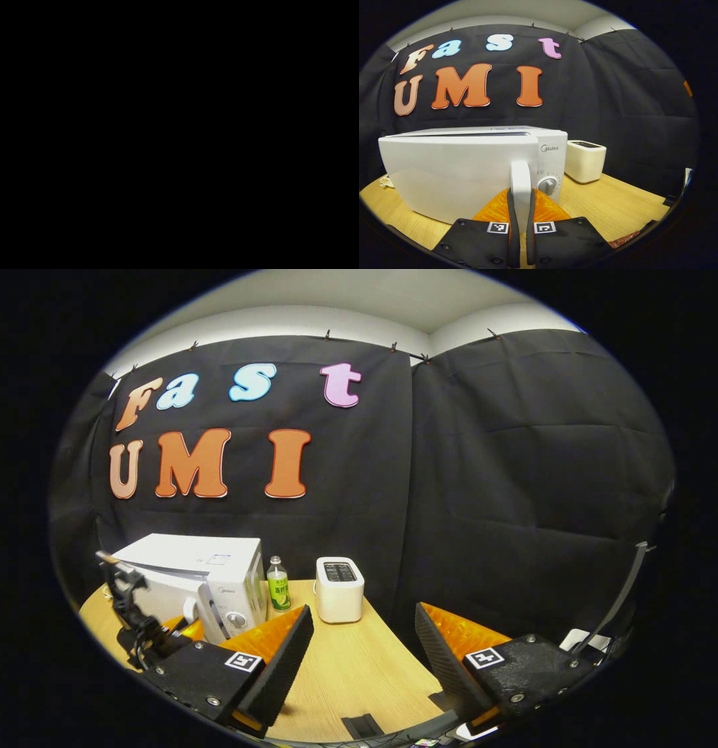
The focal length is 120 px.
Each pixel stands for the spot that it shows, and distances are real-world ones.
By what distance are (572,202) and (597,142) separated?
0.67 metres

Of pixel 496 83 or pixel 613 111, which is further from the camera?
pixel 613 111

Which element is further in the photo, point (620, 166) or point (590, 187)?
point (620, 166)

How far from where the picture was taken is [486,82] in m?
0.57

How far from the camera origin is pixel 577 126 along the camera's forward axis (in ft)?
2.56

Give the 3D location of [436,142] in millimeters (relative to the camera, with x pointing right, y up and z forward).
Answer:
(-131, -10, 114)

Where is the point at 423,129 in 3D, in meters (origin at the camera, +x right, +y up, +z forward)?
(-0.666, 0.043, 0.457)

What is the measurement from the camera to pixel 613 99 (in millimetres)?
759

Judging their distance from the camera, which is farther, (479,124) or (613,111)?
(613,111)

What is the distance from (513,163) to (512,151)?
1.8 cm

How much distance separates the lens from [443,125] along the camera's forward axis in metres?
0.51

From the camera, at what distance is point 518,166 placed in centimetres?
13.8

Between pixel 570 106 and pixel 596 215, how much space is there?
70.2cm

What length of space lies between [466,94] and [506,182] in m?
0.63

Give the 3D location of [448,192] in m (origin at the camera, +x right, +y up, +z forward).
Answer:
(-0.131, -0.102, 0.122)

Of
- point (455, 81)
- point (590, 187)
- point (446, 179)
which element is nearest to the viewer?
point (446, 179)

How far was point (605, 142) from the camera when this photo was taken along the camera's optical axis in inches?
33.11

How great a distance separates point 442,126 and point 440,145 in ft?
1.86

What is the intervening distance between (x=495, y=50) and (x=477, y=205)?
2.911ft

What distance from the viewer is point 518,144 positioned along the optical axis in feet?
0.47

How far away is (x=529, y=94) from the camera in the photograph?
654 millimetres

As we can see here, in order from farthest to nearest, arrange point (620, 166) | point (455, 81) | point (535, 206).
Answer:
point (620, 166) > point (455, 81) > point (535, 206)

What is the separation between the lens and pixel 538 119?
2.245 ft
